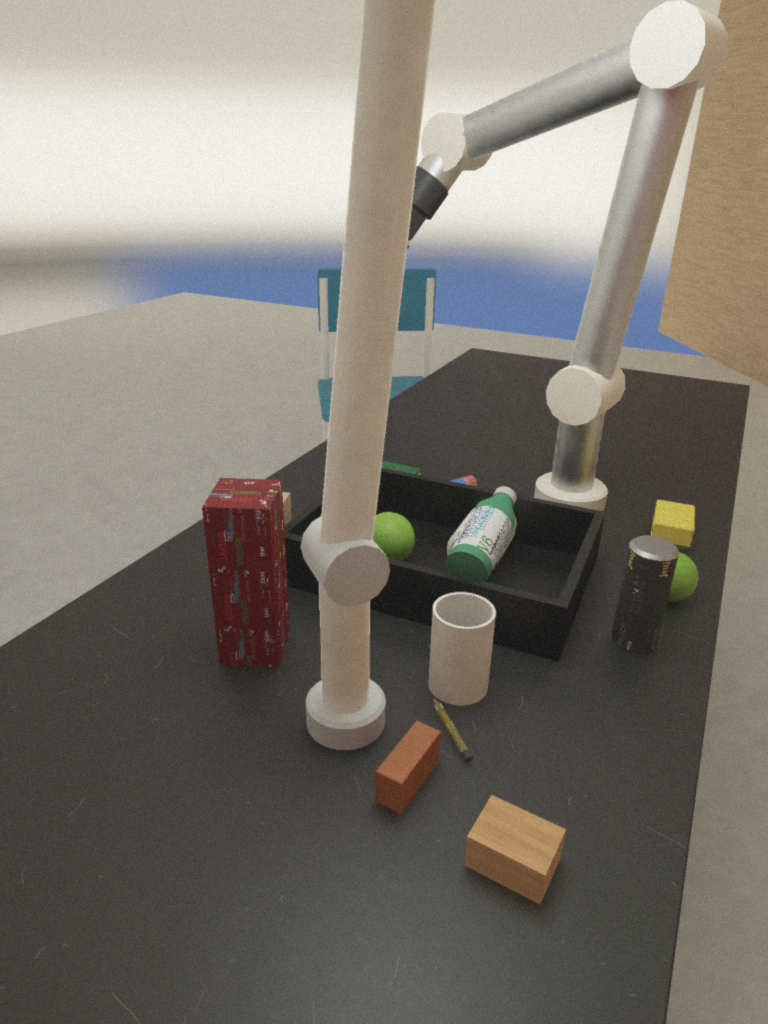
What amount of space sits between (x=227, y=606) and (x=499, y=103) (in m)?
0.864

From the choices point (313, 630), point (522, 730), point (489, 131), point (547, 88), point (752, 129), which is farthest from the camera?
point (752, 129)

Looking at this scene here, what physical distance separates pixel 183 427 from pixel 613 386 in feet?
8.992

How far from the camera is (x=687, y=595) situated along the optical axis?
916mm

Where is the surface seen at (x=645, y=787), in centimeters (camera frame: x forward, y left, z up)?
(66.5, -24.3, -25.6)

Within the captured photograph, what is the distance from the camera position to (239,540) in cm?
73.3

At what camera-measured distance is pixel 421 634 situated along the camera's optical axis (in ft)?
2.844

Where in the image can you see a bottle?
(483, 536)

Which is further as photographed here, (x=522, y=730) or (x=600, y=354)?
(x=600, y=354)

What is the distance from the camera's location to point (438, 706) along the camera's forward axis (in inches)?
29.31

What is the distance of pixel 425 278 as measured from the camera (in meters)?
2.533

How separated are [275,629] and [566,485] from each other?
57.5 cm

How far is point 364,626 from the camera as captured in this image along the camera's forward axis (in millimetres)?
659

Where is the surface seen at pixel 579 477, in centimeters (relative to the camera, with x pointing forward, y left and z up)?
(113.5, -31.0, 5.5)

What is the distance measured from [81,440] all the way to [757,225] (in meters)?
3.992

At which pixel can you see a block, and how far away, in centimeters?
(407, 766), 63.3 centimeters

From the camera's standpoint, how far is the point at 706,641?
2.834 feet

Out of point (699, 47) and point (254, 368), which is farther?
point (254, 368)

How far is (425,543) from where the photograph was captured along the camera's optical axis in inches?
41.69
